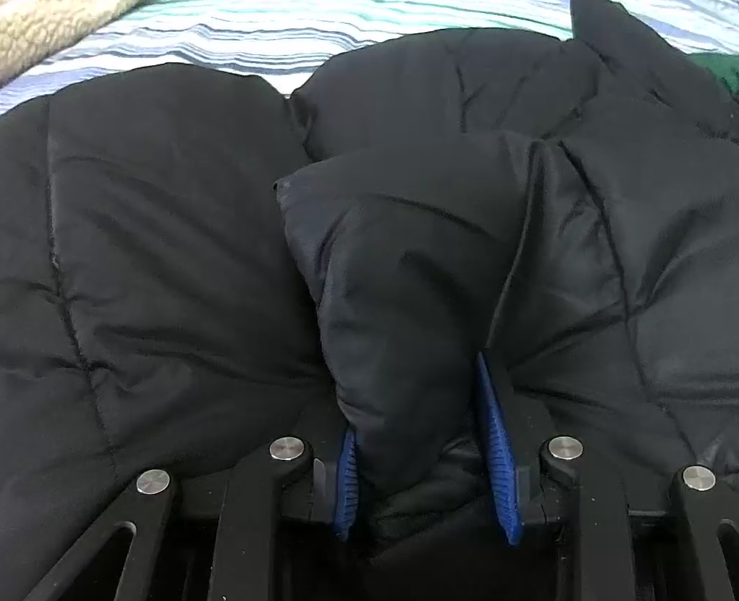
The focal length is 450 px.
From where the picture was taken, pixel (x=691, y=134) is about 14 centimetres away.
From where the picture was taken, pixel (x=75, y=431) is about 8 centimetres away.
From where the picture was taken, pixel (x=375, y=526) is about 9 centimetres away.
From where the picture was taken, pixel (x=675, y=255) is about 11 centimetres away.
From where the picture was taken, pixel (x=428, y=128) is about 14 centimetres away.
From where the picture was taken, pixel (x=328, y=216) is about 10 centimetres away.
